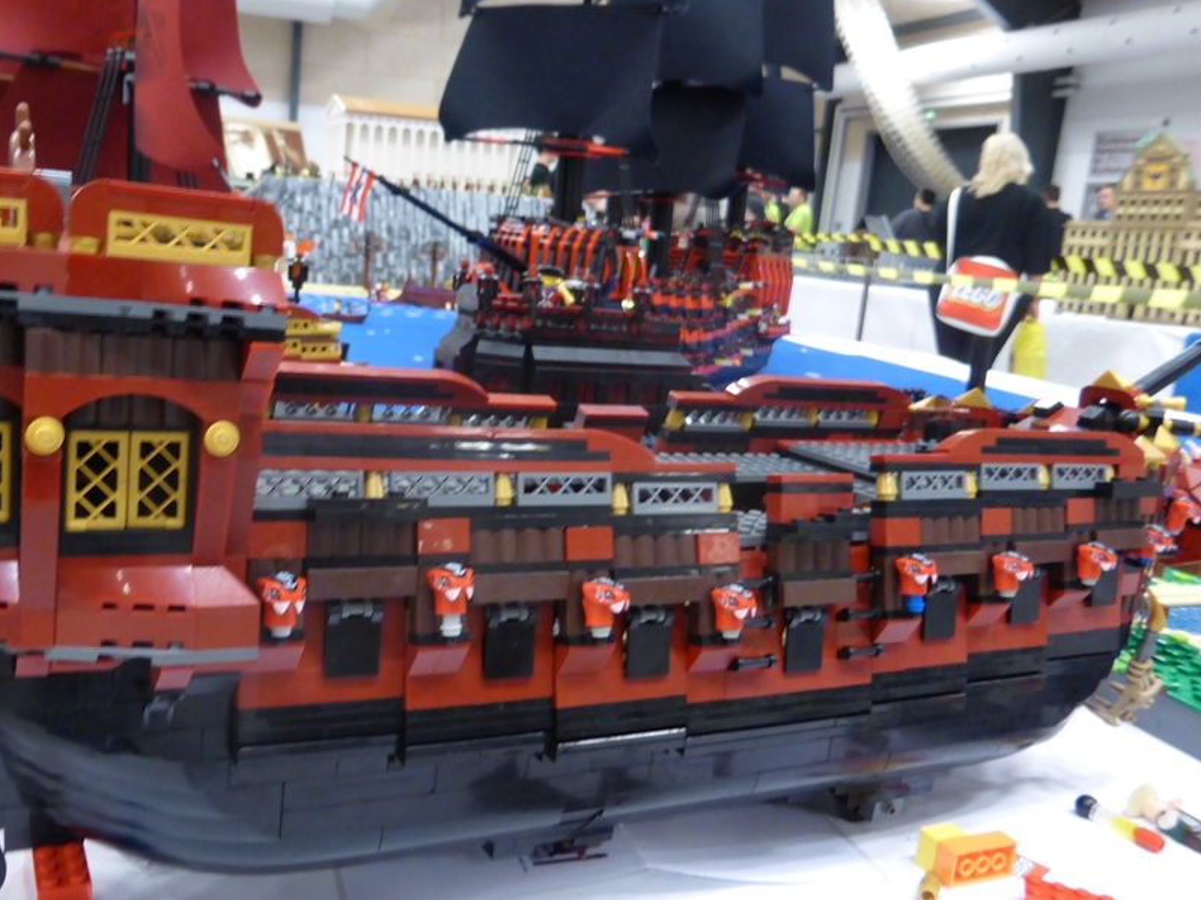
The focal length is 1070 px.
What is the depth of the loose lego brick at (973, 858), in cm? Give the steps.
Edge pixels: (930, 870), (1016, 856)
Actual size: about 3.5 cm
Apparent size = sqrt((1016 - 930)^2 + (870 - 856)^2) = 87 px
Distance from the camera = focal length * actual size / apparent size = 1070 * 3.5 / 87 = 43.0 cm
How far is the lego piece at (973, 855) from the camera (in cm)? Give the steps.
Edge pixels: (929, 870), (1016, 857)
Actual size: about 3.5 cm
Apparent size = sqrt((1016 - 929)^2 + (870 - 857)^2) = 88 px
Distance from the camera = focal length * actual size / apparent size = 1070 * 3.5 / 88 = 42.6 cm
